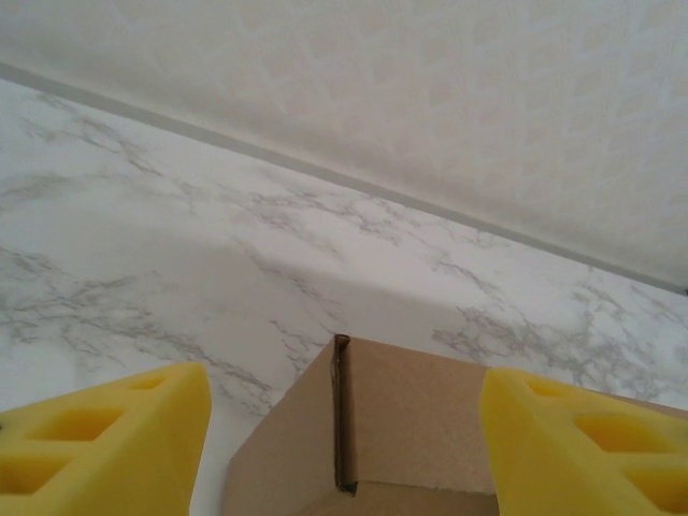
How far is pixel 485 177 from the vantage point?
1.696ft

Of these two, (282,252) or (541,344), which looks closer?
(282,252)

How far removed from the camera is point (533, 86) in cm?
41.6

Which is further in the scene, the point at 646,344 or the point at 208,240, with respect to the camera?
the point at 646,344

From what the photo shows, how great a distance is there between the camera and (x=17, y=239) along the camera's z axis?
0.28 meters

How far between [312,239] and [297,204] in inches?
1.70

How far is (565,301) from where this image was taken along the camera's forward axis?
1.707 feet

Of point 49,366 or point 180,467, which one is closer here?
point 180,467

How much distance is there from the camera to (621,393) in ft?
1.51

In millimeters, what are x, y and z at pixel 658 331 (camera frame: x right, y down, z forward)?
(435, 104, 574)

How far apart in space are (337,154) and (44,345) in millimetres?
336

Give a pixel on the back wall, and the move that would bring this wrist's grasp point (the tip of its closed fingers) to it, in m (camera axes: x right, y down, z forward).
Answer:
[355,81], offset (0.011, -0.201, 0.315)

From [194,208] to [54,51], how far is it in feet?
0.66

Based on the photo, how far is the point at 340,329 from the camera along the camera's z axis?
354 millimetres

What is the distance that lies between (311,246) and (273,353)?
0.378 ft

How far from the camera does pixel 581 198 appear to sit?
54.8cm

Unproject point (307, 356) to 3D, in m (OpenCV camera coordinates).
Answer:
(-0.027, 0.077, 0.326)

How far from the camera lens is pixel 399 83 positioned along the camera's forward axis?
41.2 centimetres
